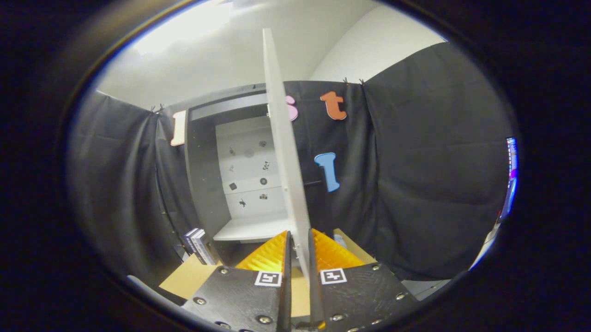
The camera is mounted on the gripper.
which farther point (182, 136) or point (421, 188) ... Point (182, 136)
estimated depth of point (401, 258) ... 72cm
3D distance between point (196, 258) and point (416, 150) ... 155cm
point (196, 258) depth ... 67cm
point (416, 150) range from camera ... 62cm
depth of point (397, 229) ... 79cm
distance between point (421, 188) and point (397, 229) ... 38cm
